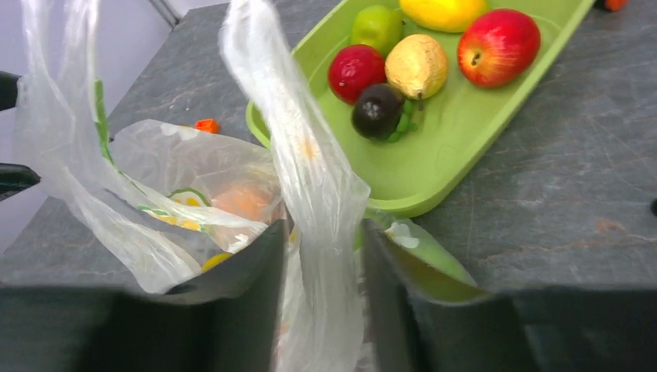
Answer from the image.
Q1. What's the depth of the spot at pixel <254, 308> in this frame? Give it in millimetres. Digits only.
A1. 79

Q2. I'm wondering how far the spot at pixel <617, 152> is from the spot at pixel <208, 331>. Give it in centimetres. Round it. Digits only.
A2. 39

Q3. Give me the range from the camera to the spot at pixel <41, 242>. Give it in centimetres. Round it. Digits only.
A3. 56

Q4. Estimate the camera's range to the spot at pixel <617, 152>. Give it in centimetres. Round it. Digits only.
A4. 31

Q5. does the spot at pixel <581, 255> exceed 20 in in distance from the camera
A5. No

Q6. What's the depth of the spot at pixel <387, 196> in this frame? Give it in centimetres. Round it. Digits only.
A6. 37

